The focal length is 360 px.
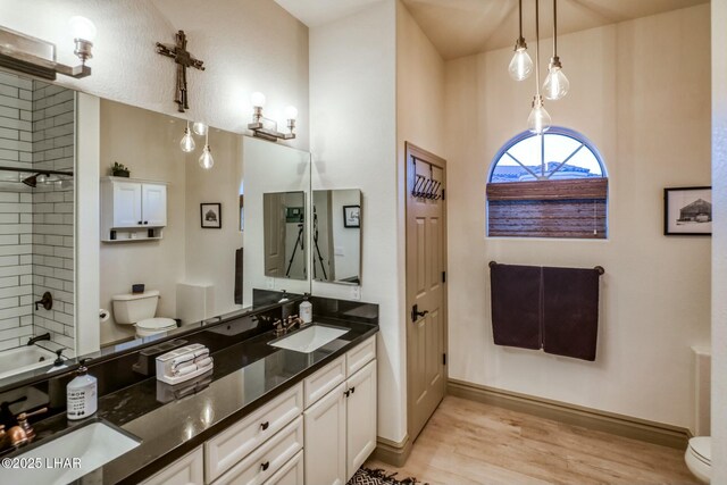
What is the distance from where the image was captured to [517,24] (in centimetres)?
270

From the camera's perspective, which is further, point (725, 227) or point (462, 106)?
point (462, 106)

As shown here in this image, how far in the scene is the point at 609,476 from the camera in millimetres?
2314

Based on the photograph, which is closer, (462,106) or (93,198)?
(93,198)

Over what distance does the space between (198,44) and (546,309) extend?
305cm

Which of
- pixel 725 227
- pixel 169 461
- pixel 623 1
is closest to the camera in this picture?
pixel 169 461

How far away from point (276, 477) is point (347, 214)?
1.61 m

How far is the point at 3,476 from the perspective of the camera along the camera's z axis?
104cm

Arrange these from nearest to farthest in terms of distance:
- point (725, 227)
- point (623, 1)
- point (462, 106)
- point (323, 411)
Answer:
point (725, 227) < point (323, 411) < point (623, 1) < point (462, 106)

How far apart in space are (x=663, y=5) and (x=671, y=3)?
5 centimetres

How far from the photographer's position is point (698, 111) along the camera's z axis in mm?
2512

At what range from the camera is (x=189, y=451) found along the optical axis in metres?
1.19

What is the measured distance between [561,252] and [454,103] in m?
1.62

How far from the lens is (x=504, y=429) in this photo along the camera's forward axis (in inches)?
112

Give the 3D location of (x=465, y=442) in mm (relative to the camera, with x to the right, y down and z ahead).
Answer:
(761, 1496, 2678)

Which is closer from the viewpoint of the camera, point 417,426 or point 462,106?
point 417,426

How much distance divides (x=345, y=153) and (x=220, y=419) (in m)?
1.86

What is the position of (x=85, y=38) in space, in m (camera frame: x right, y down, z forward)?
(-1.06, -0.78, 1.37)

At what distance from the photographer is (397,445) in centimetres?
242

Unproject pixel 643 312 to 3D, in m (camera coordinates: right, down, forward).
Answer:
(2.10, 0.53, 2.69)

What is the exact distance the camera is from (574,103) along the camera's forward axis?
9.42 feet

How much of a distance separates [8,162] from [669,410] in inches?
159

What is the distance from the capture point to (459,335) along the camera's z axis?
11.0 ft
